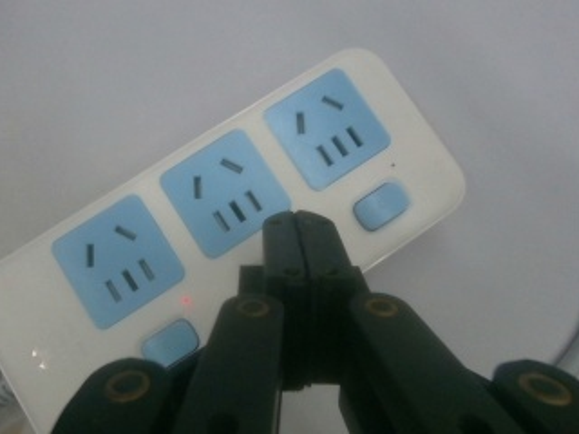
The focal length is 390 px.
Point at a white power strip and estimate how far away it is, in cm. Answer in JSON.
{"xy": [109, 292], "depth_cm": 12.9}
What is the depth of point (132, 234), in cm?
13.1
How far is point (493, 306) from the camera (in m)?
0.161
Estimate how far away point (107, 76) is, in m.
0.169
